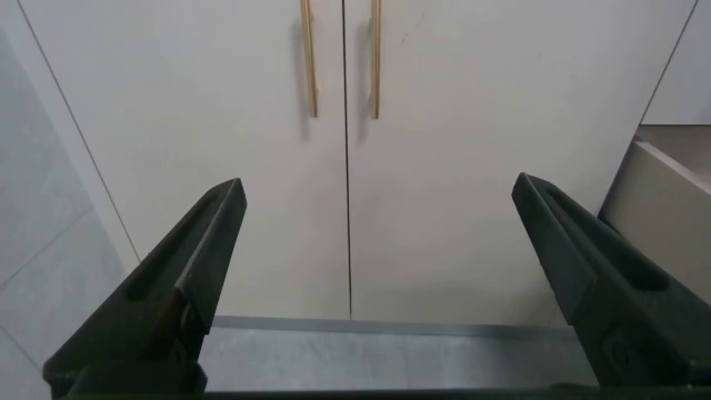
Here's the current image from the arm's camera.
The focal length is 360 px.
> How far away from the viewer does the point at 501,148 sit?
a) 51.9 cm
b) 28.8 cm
a
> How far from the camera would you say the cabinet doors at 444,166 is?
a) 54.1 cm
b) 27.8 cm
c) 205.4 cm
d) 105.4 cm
a
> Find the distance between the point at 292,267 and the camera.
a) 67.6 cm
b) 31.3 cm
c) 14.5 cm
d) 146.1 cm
a
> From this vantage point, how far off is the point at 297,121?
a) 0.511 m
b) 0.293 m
a
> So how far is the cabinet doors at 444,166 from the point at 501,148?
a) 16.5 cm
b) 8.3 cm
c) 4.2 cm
b
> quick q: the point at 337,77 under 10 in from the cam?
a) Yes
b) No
b
